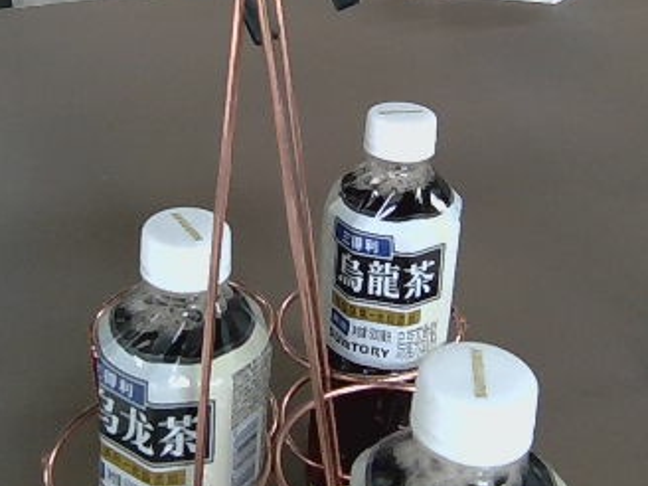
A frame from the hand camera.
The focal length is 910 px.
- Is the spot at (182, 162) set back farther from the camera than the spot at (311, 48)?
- Nope
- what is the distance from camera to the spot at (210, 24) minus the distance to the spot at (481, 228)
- 536mm
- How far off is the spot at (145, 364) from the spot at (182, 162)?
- 580mm
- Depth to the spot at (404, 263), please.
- 387mm
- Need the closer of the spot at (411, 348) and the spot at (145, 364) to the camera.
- The spot at (145, 364)
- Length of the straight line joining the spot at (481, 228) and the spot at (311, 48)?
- 487mm
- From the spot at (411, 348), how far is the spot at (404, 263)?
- 43mm
